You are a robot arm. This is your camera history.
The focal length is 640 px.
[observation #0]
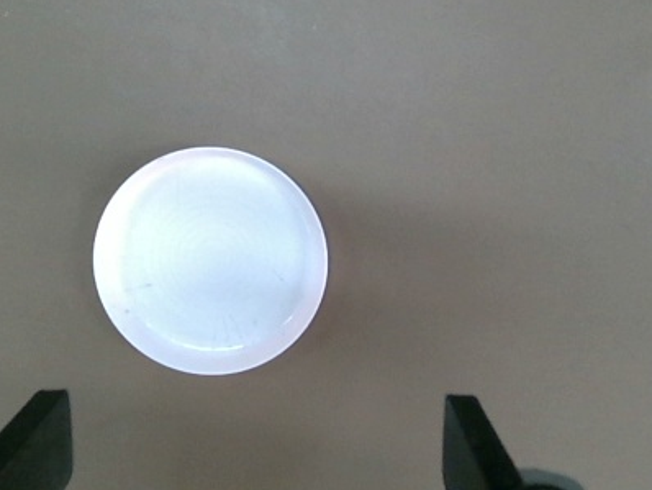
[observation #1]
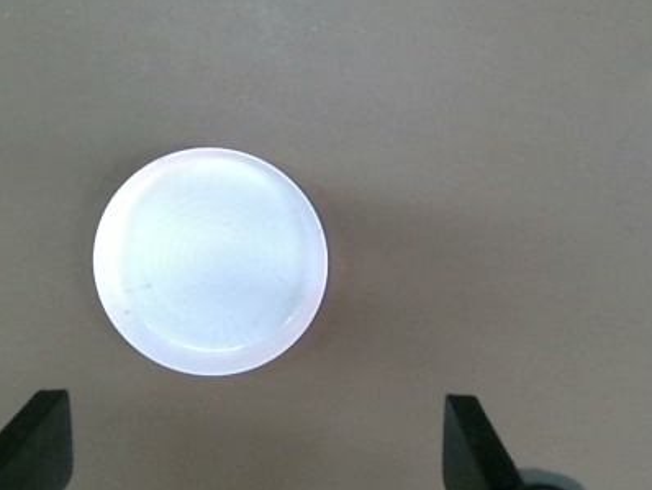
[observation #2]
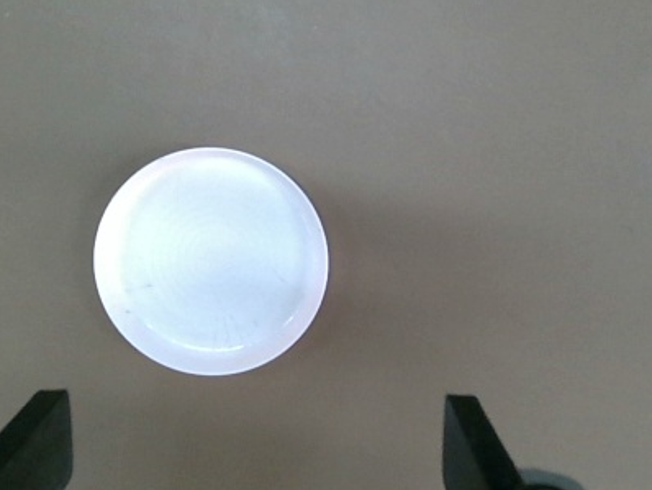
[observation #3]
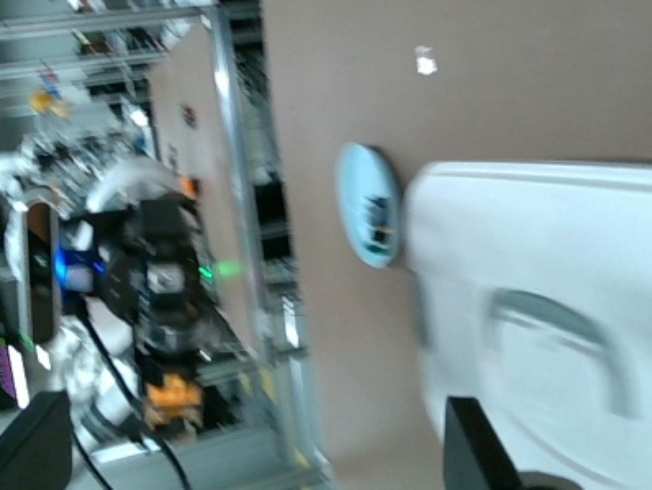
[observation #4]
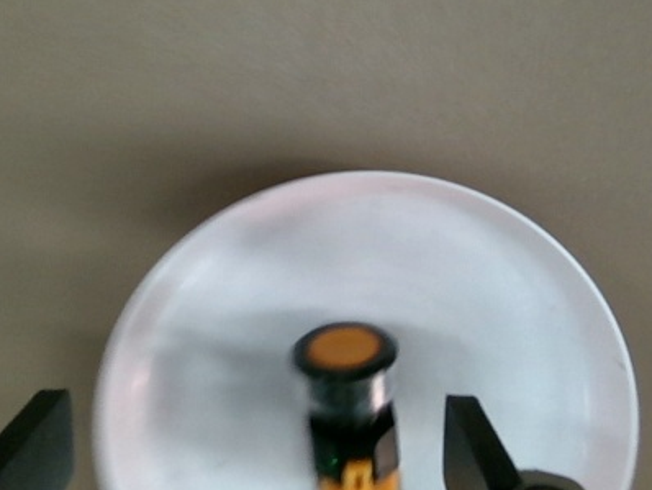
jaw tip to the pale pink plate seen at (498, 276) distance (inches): 4
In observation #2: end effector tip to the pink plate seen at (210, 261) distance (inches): 14
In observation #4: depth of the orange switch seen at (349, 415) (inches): 8
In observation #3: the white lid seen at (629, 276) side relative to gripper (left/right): right
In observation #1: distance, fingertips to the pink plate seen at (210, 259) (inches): 14
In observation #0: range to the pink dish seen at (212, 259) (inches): 20
